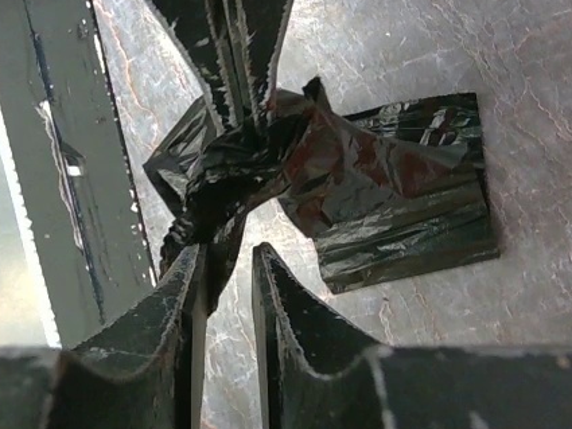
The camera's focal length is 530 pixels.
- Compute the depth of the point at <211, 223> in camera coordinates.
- Relative to the camera, the point at <211, 223> sits at a depth of 13.1 centimetres.
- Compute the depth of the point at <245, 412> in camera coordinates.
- Relative to the camera, the point at <245, 412> sits at a depth of 43.5 centimetres.
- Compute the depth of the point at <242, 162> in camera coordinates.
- Relative to the camera, the point at <242, 162> sits at a depth of 12.2 centimetres.
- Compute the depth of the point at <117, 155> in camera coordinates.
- Relative to the camera, the point at <117, 155> sits at a depth of 42.4 centimetres.
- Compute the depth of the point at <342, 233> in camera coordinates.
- Relative to the camera, the point at <342, 233> sits at a depth of 37.8 centimetres.
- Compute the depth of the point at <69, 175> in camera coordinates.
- Relative to the camera, the point at <69, 175> sits at a depth of 43.9 centimetres.
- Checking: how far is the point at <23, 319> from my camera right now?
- The image puts the point at <23, 319> at a depth of 48.0 centimetres.
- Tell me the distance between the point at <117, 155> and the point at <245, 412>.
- The actual distance between the point at <117, 155> and the point at <245, 412> is close to 23.5 centimetres.
